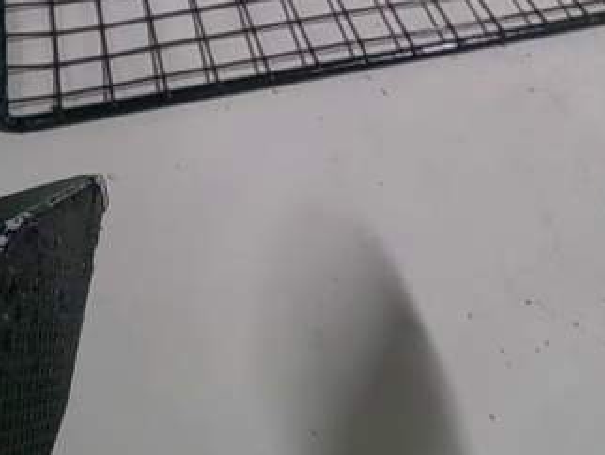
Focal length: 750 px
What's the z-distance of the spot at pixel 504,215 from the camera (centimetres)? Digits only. 15.6
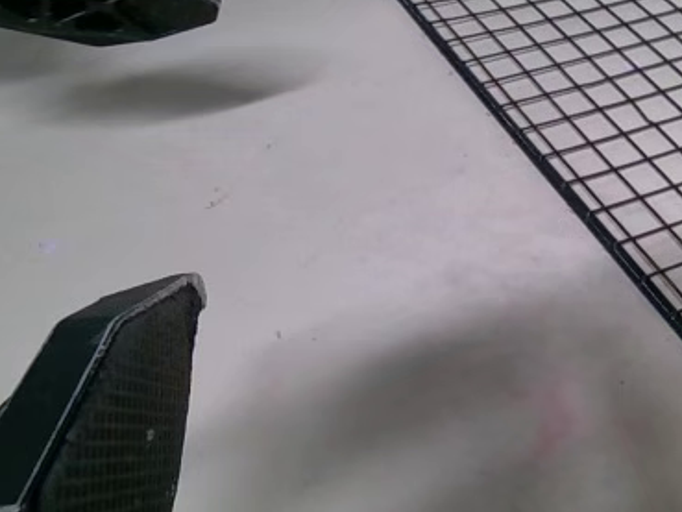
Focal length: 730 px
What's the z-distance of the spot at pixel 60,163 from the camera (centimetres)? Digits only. 21.1
